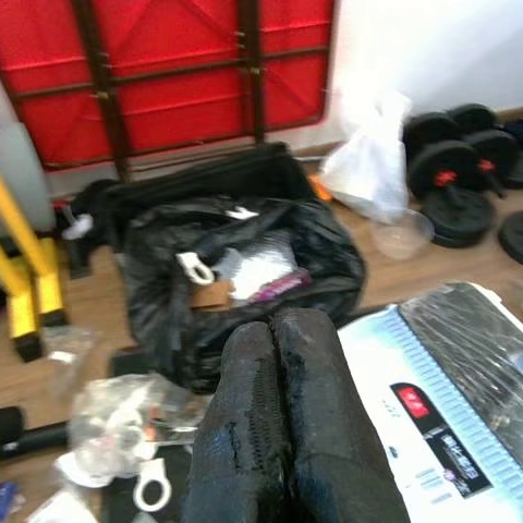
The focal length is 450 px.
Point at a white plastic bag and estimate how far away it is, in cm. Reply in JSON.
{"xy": [363, 173], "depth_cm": 128.5}
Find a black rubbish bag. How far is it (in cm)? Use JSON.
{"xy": [182, 338], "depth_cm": 83.3}
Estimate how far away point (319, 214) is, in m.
0.97
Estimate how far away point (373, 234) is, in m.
1.26
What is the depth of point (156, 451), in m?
0.88
